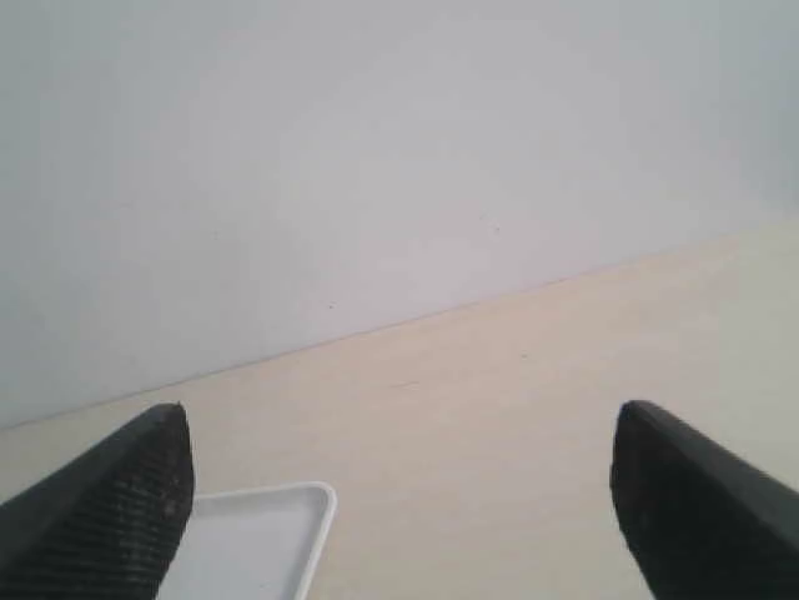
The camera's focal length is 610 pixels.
Q1. How far must I translate sideways so my jaws align with the white tray at column 269, row 531?
A1. 9.3 cm to the left

Q2. How much do I need to move up or down, in my own frame, to center the gripper on the white tray at column 269, row 531?
A2. 26.2 cm down

Q3. If the end effector travels 53 cm straight along where it's pointed, does it stop short of the white tray at column 269, row 531?
A3. no

